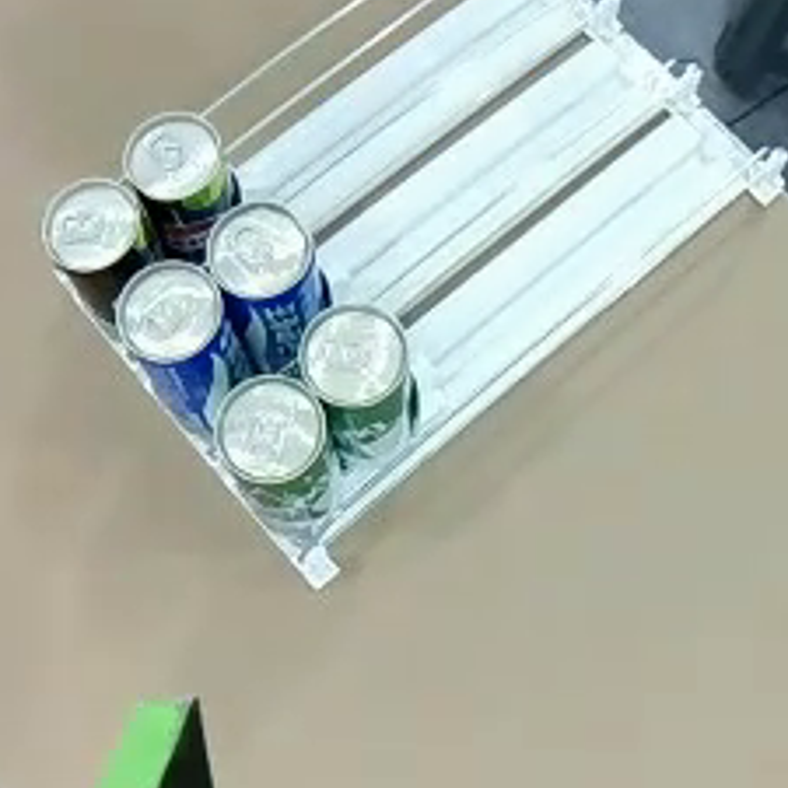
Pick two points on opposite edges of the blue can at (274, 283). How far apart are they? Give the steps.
Actual size ≈ 4.7 cm
Opposite edges: (229, 304), (318, 263)
Apparent size = √((318 − 229)² + (304 − 263)²) = 98 px
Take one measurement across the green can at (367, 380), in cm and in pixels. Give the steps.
Actual size ≈ 4.2 cm
Opposite edges: (318, 393), (406, 371)
Apparent size = √((406 − 318)² + (393 − 371)²) = 91 px
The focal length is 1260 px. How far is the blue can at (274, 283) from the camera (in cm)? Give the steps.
Depth = focal length × actual size / apparent size = 1260 × 4.7 / 98 = 60.4 cm
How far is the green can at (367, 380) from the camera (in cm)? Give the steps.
Depth = focal length × actual size / apparent size = 1260 × 4.2 / 91 = 58.2 cm
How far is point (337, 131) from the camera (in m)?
0.77
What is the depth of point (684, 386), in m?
0.74
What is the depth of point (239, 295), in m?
0.59
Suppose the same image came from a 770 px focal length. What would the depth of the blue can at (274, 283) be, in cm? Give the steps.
Depth = focal length × actual size / apparent size = 770 × 4.7 / 98 = 36.9 cm
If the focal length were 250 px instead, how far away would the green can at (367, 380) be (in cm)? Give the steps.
Depth = focal length × actual size / apparent size = 250 × 4.2 / 91 = 11.5 cm
